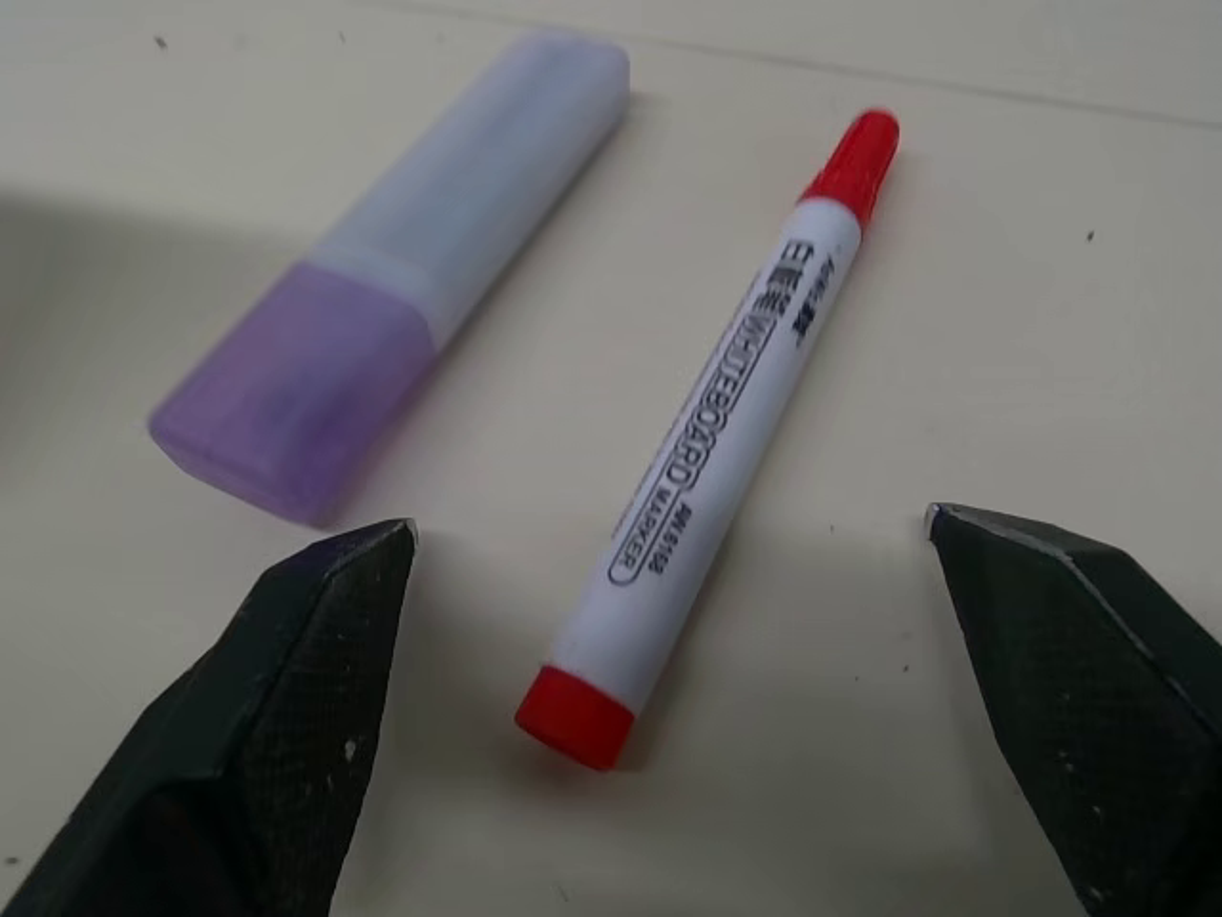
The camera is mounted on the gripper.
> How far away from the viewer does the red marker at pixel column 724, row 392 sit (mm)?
Approximately 112 mm.
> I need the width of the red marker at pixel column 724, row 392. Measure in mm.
I'd estimate 14 mm.
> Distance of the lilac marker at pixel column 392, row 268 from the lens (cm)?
The camera is 11.8 cm from the lilac marker at pixel column 392, row 268.
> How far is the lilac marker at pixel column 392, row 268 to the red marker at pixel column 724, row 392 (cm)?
Around 5.5 cm, point to point.
